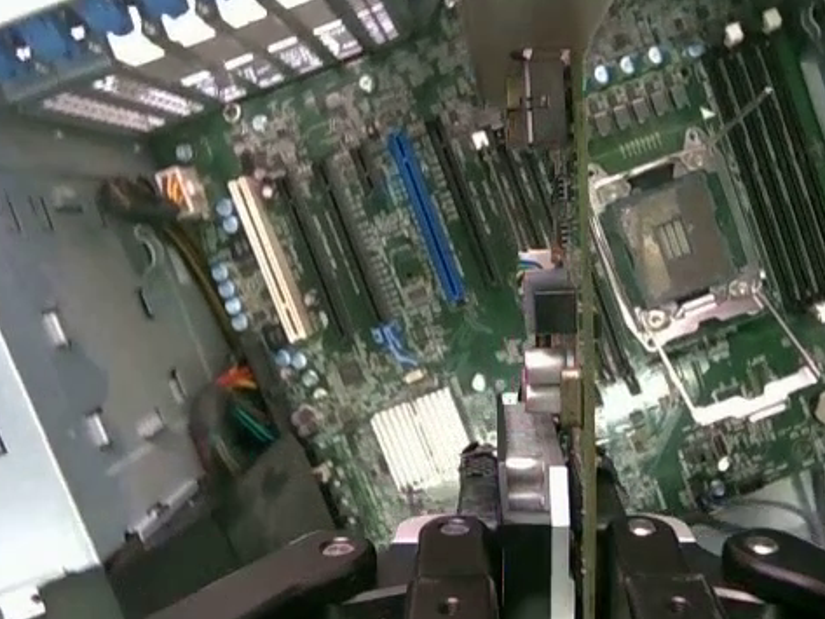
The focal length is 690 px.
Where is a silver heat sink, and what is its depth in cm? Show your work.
Position in the image: (422, 442)
Opposite edges: (408, 401), (442, 487)
Size in pixels = √((442 − 408)² + (487 − 401)²) = 92 px
True size ≈ 4.9 cm
Distance = focal length × true size ÷ size in pixels = 690 × 4.9 ÷ 92 = 36.8 cm
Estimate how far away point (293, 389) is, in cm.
35.9
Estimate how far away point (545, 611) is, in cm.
11.0
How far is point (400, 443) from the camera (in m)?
0.36
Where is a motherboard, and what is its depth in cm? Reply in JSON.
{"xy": [419, 241], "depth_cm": 35.5}
